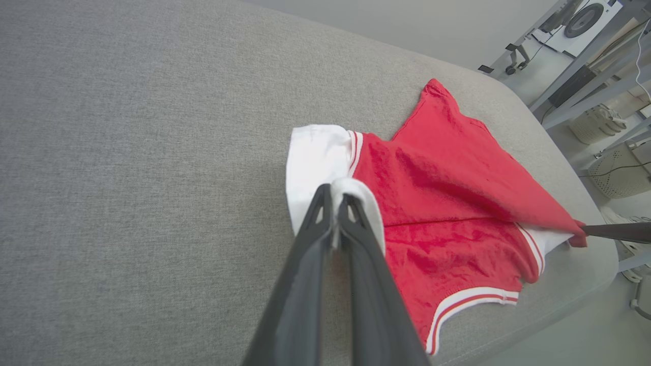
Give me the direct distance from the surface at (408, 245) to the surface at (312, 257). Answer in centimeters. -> Around 18.7cm.
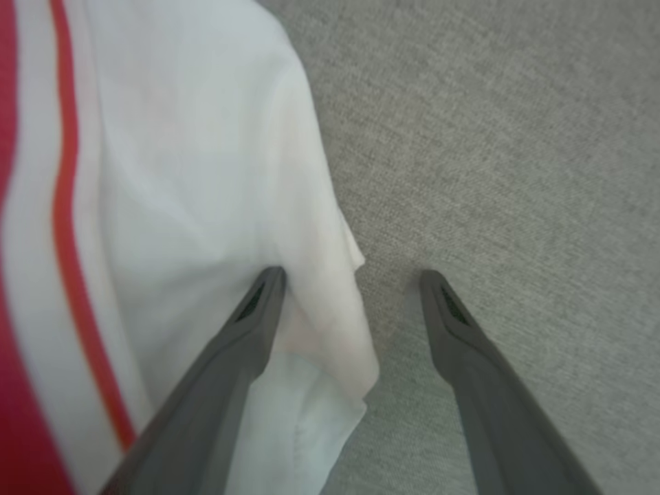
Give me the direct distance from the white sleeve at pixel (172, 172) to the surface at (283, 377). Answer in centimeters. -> Around 6.8cm.
